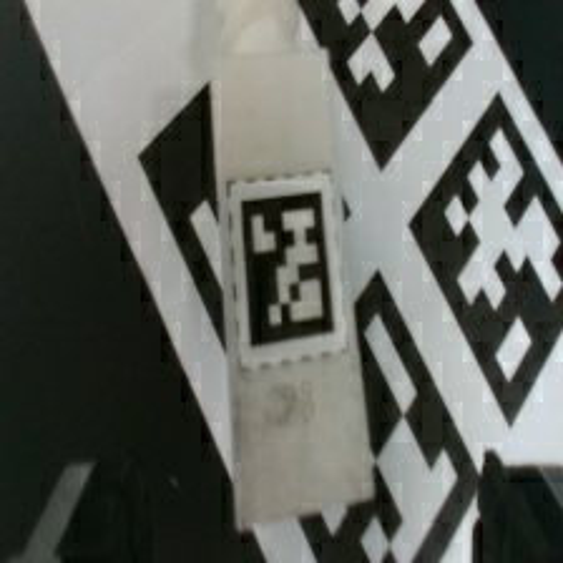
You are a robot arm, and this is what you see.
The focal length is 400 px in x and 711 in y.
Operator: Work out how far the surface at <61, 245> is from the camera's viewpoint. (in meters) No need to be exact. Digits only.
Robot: 0.11
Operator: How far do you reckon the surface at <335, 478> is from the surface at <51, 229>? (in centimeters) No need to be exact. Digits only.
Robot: 9
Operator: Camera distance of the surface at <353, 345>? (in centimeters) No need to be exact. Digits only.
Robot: 9
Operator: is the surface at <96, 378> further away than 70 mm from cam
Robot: Yes.
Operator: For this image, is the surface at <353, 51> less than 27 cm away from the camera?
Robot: Yes.
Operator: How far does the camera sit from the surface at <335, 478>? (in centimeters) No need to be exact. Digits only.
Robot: 9
